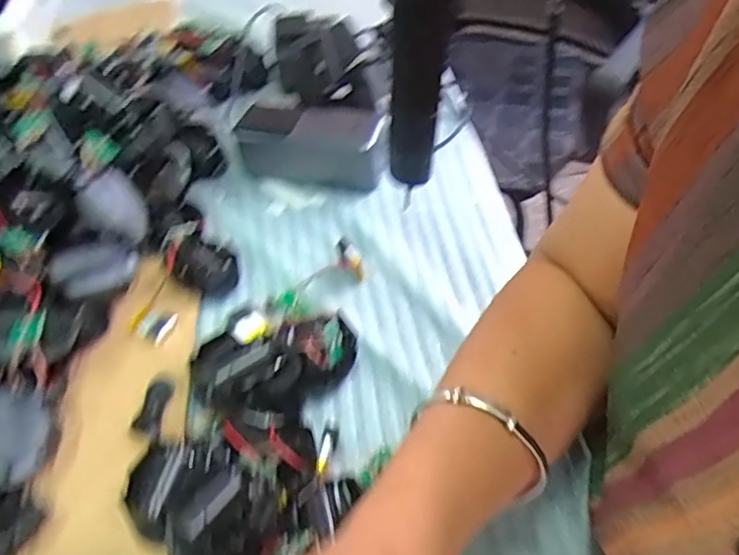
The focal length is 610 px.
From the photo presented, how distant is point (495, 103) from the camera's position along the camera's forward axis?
115.2 centimetres

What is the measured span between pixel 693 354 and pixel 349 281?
28.0 cm

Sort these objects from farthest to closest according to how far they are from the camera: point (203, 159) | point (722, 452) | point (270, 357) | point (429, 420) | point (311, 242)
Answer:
point (203, 159), point (311, 242), point (270, 357), point (429, 420), point (722, 452)

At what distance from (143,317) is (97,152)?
0.149 metres

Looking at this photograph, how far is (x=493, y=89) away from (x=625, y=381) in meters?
1.010

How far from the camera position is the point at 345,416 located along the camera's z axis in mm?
402

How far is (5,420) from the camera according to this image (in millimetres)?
388

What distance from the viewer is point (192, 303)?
480mm

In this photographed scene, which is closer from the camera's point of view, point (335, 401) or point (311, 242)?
point (335, 401)

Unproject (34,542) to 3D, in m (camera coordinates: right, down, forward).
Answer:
(-0.193, 0.154, 0.362)

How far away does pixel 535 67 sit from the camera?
46.91 inches

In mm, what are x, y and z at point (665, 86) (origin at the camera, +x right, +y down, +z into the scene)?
(124, -80, 251)

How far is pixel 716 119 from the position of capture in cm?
22.8

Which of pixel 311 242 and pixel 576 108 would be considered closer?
pixel 311 242

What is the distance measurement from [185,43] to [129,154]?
0.208 m

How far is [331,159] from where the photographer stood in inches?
21.05

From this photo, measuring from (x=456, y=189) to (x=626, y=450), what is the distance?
0.992 feet

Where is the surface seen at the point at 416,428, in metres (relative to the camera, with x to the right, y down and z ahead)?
(0.022, 0.071, 0.287)

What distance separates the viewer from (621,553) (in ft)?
0.851

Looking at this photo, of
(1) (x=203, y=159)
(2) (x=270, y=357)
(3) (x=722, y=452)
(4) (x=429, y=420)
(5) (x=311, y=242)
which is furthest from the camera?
(1) (x=203, y=159)

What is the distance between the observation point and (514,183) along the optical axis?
1.001 meters

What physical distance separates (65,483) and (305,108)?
0.346 meters

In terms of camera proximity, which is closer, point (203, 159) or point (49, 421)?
point (49, 421)
